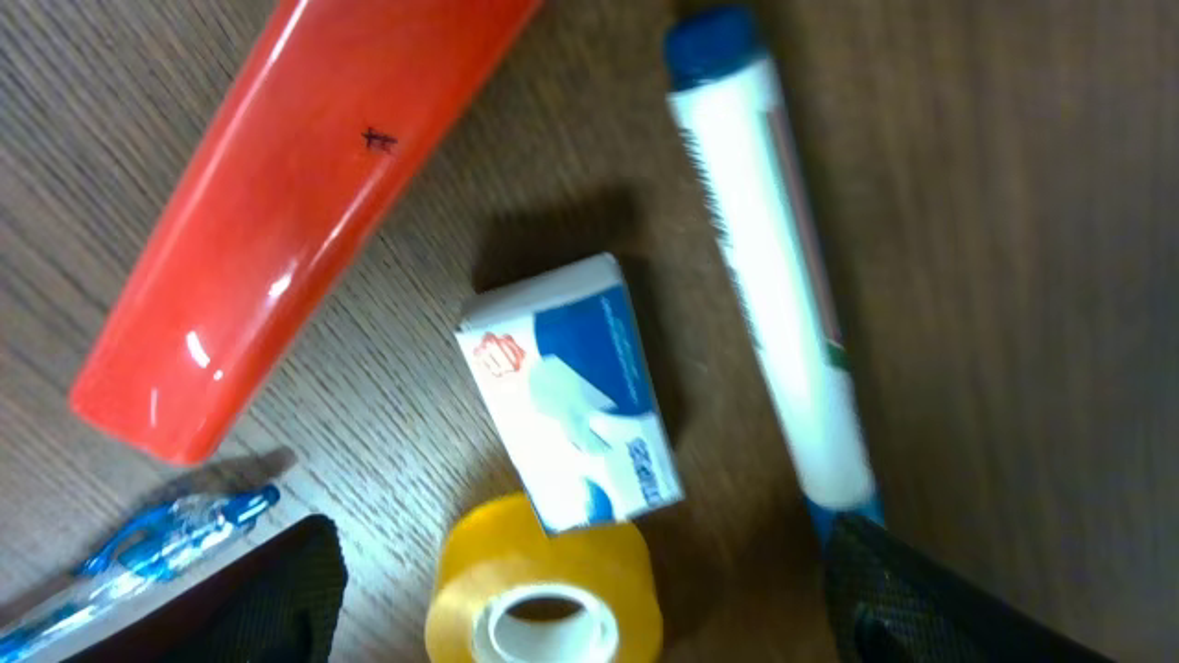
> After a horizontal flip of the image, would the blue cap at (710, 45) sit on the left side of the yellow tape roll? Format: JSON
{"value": "yes"}
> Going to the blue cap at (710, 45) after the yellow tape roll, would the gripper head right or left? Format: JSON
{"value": "right"}
